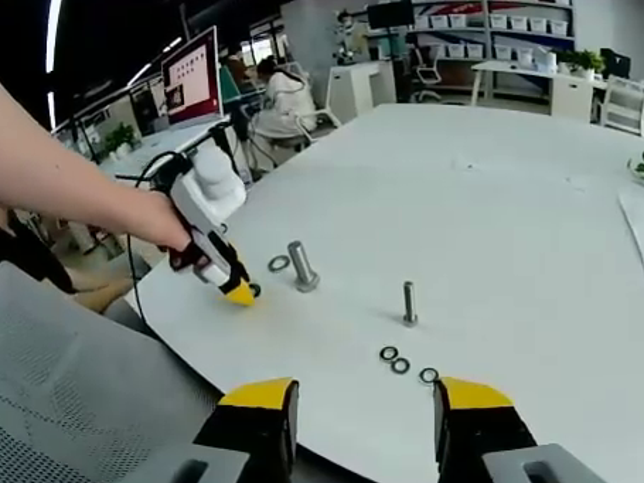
From the camera, how far is the surface at (455, 44) (m)? Return JSON. -> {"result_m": 4.09}
How far into the scene is the surface at (312, 10), counting from the camera (m)? Return JSON. -> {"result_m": 4.48}
Depth to the surface at (147, 401), please. [m] Return JSON. -> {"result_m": 0.27}
